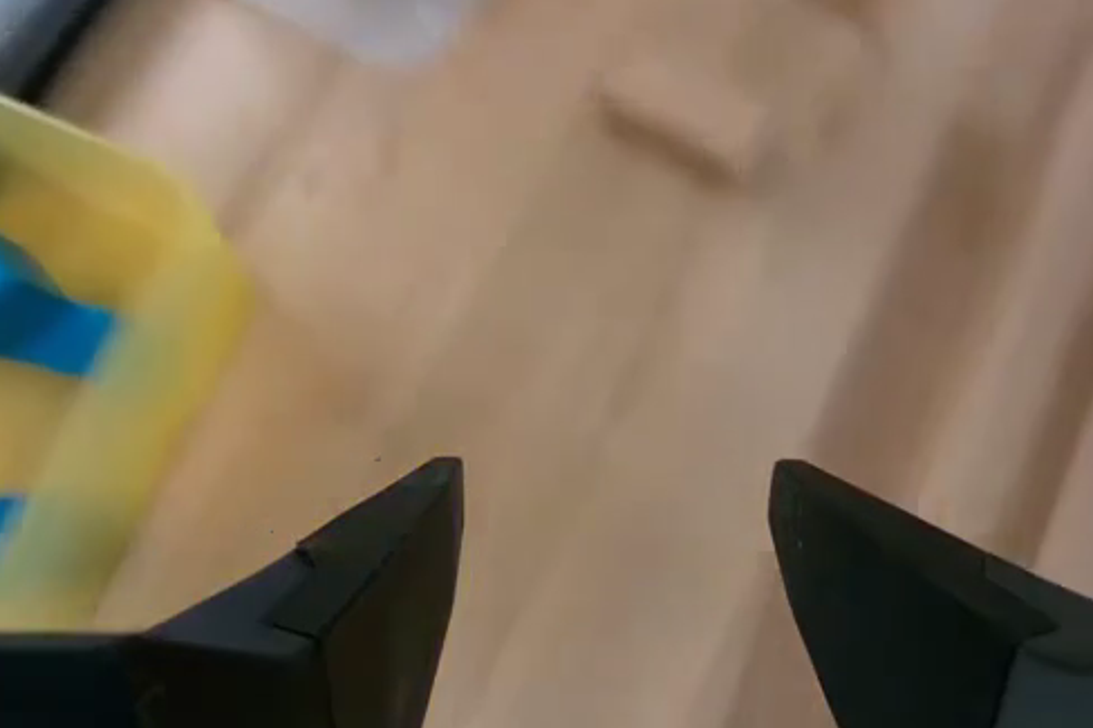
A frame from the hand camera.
From the lens, the wood block near (686,108) is about 0.28 m away.
At its longest, the wood block near (686,108) measures roughly 0.07 m.
